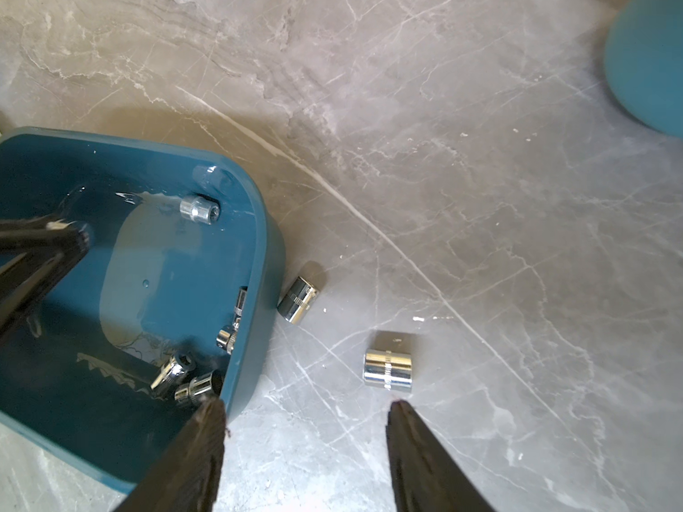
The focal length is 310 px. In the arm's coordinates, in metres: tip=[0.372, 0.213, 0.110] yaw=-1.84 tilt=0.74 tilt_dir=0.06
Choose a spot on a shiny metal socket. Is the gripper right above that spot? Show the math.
Shiny metal socket: at (385, 365)
Going straight down, the gripper lands at: (345, 369)
Error right in the image ≈ 0.025 m
Error up in the image ≈ 0.006 m
Image right, in the arm's axes = (cos(yaw), sin(yaw)) = (cos(-1.84), sin(-1.84)) = (-0.266, -0.964)
Image up, in the arm's axes = (-sin(yaw), cos(yaw)) = (0.964, -0.266)
Move = error right × image right + error up × image up = 0.025 × (-0.266, -0.964) + 0.006 × (0.964, -0.266) = (-0.001, -0.026) m
New position = tip + move = (0.372, 0.213) + (-0.001, -0.026) = (0.371, 0.187) m
Distance to move = √((-0.001)² + (-0.026)²) = 0.026 m
Lined up (within 0.02 m)? 0.026 ≥ 0.02, so no
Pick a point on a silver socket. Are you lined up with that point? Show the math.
Silver socket: at (199, 209)
Going straight down, the gripper lands at: (345, 369)
Error right in the image ≈ -0.099 m
Error up in the image ≈ 0.100 m
Image right, in the arm's axes = (cos(yaw), sin(yaw)) = (cos(-1.84), sin(-1.84)) = (-0.266, -0.964)
Image up, in the arm's axes = (-sin(yaw), cos(yaw)) = (0.964, -0.266)
Move = error right × image right + error up × image up = -0.099 × (-0.266, -0.964) + 0.100 × (0.964, -0.266) = (0.123, 0.069) m
New position = tip + move = (0.372, 0.213) + (0.123, 0.069) = (0.495, 0.282) m
Distance to move = √(0.123² + 0.069²) = 0.141 m
Lined up (within 0.02 m)? 0.141 ≥ 0.02, so no
